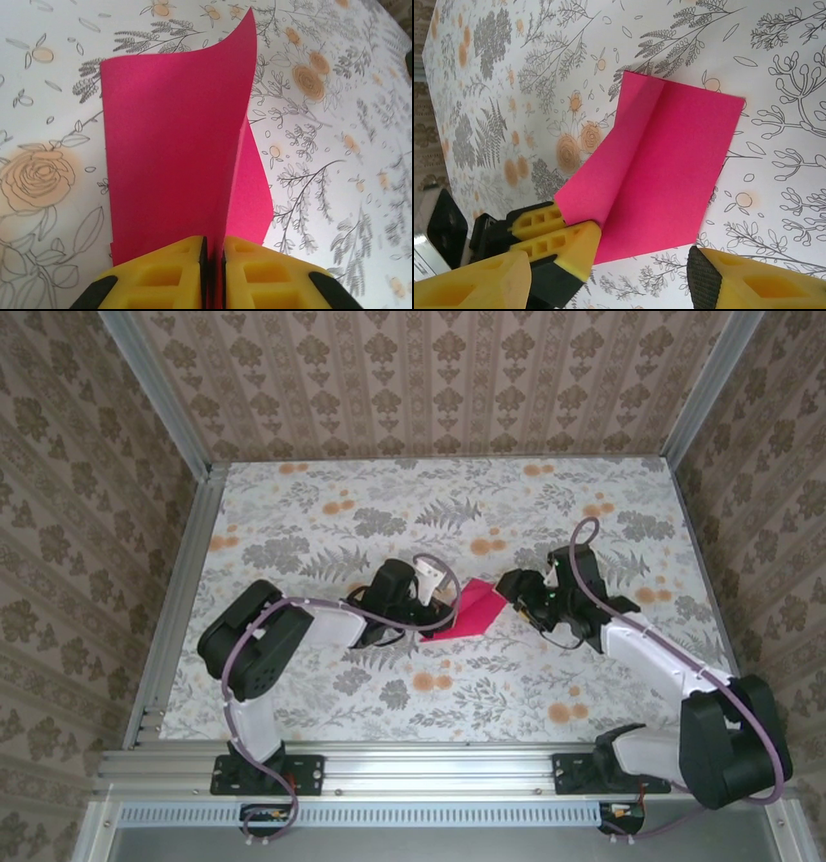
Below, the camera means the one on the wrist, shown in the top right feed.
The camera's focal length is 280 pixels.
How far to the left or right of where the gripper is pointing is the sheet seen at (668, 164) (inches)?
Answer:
Right: 1.6 in.
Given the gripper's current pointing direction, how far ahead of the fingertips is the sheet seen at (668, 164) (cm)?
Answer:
9.5 cm.
